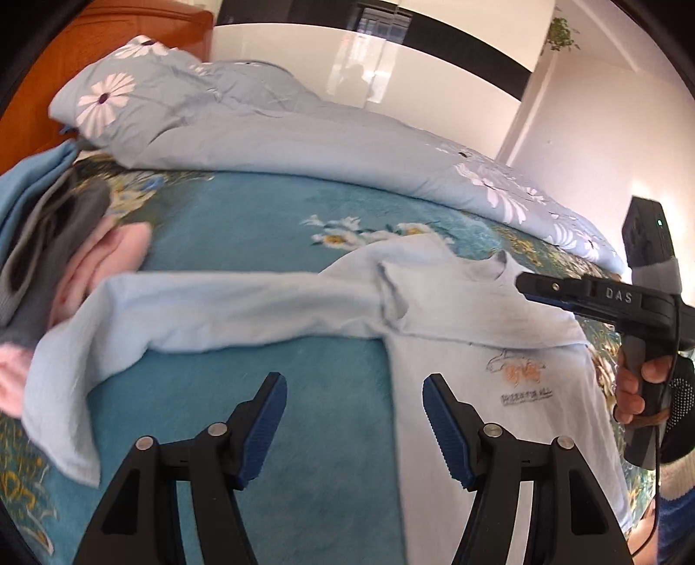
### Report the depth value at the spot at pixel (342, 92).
125.3 centimeters

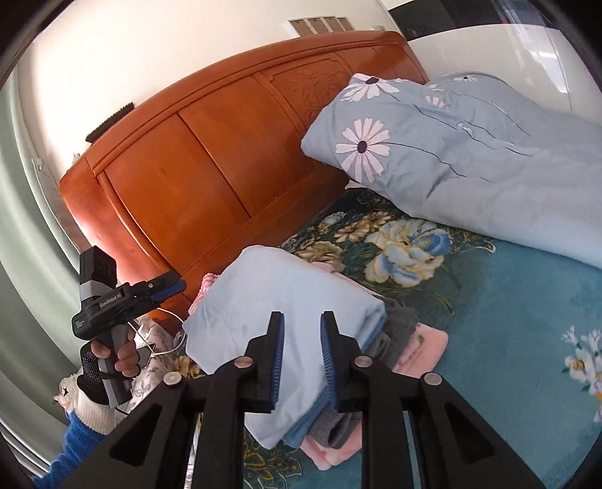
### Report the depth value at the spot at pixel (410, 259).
41.6 centimeters

